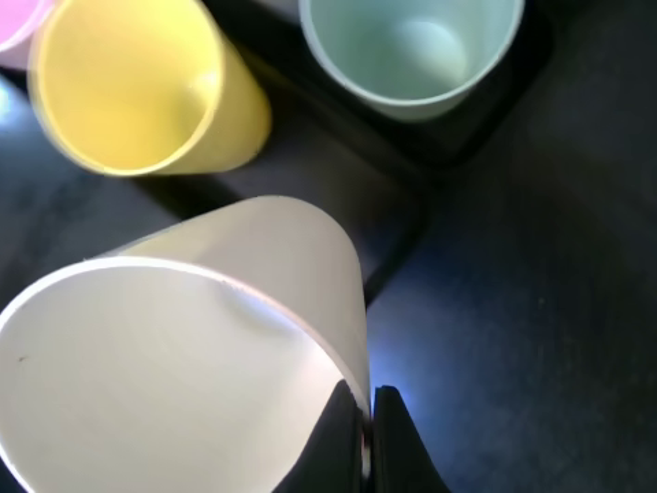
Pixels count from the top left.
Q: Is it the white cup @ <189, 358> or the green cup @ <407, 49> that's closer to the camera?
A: white cup
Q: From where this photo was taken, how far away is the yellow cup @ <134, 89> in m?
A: 0.212
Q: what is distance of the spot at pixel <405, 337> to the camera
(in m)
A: 0.241
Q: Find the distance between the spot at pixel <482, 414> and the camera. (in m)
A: 0.235
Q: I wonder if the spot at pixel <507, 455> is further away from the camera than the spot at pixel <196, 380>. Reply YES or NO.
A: YES
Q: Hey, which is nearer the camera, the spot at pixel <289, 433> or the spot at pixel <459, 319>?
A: spot at pixel <289, 433>
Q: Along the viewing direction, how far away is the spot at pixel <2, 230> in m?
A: 0.296
